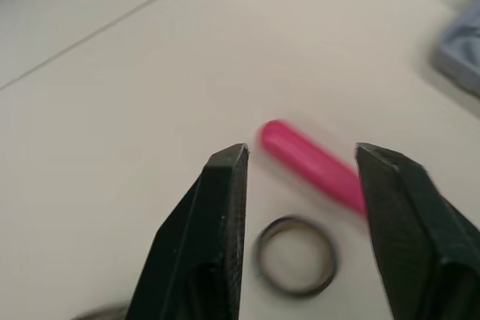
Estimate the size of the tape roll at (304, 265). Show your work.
Physical span: about 4.1 cm
Opposite edges: (266, 227), (325, 286)
Span in pixels = sqrt((325 - 266)^2 + (286 - 227)^2) = 83 px
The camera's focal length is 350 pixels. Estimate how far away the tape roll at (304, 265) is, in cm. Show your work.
Depth = focal length * physical span / span in pixels = 350 * 4.1 / 83 = 17.3 cm
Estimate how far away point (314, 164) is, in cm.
18.9
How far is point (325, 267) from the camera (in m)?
0.18
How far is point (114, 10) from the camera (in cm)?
27.8
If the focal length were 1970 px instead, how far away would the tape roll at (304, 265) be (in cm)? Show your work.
Depth = focal length * physical span / span in pixels = 1970 * 4.1 / 83 = 97.3 cm
